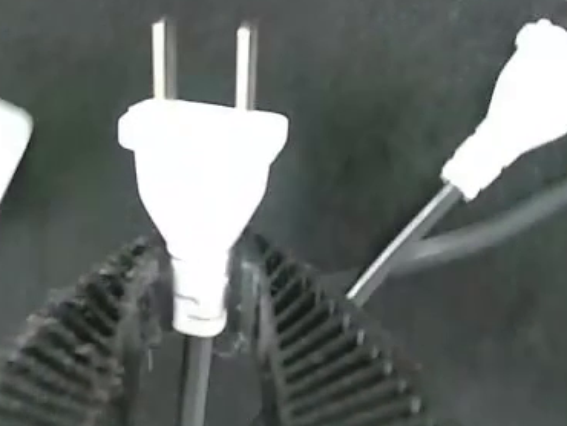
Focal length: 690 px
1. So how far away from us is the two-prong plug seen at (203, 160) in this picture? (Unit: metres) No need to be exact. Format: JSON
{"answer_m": 0.11}
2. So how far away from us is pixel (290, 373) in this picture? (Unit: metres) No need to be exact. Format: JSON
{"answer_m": 0.10}
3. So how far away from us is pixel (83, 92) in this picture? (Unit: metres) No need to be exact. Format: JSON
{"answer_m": 0.16}
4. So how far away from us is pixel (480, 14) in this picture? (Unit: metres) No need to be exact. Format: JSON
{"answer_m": 0.16}
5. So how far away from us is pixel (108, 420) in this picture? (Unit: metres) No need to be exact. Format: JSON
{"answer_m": 0.09}
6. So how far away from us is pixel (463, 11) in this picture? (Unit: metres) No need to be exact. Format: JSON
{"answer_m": 0.16}
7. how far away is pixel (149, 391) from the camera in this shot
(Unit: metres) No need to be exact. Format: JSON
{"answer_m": 0.19}
